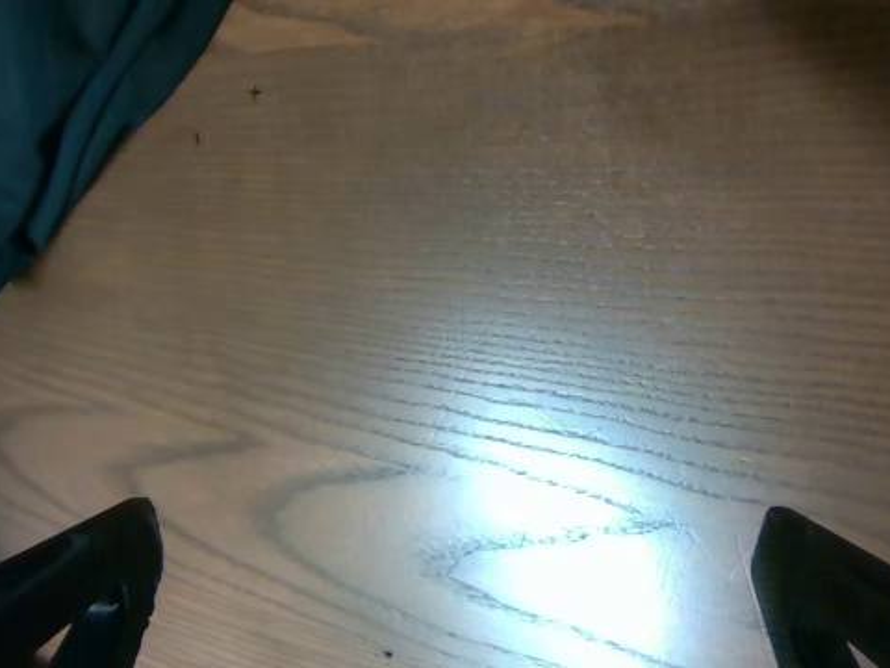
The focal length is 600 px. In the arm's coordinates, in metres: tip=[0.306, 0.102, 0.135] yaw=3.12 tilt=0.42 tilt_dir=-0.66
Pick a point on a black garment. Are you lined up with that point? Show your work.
Black garment: at (15, 82)
Where the gripper would land: (589, 356)
Error right in the picture ≈ -0.291 m
Error up in the picture ≈ 0.119 m
Picture right, in the arm's axes = (cos(yaw), sin(yaw)) = (cos(3.12), sin(3.12)) = (-1.000, 0.022)
Picture up, in the arm's axes = (-sin(yaw), cos(yaw)) = (-0.022, -1.000)
Move = error right · picture right + error up · picture up = -0.291 · (-1.000, 0.022) + 0.119 · (-0.022, -1.000) = (0.288, -0.125) m
New position = tip + move = (0.306, 0.102) + (0.288, -0.125) = (0.594, -0.023) m
Length of the move = √(0.288² + (-0.125)²) = 0.314 m
Lined up (within 0.02 m)? 0.314 ≥ 0.02, so no
